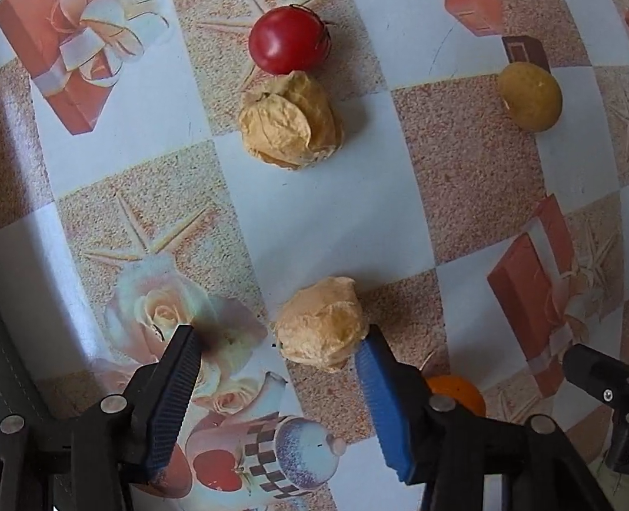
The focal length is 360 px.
Query: camera to the papery husked fruit at x=322, y=323 distance pls
Answer in cm.
Result: 10.1
Query: So how far away from us is the yellow round fruit at x=529, y=95 in this picture, in cm?
Result: 10.1
Query: What depth does the camera see point x=431, y=256 at, in cm?
Result: 12.4
Query: I'd like the distance from the camera to the red tomato at x=286, y=38. Answer in cm.
Result: 8.8
Query: Which is farther out, point x=149, y=130 or point x=577, y=249?
Result: point x=577, y=249
Query: Depth reading at point x=193, y=334, in cm?
Result: 11.1
Query: What's the depth of point x=456, y=381 in this frame, in cm?
Result: 11.8
Query: Estimate the camera's range to point x=176, y=225. Answer in cm.
Result: 10.9
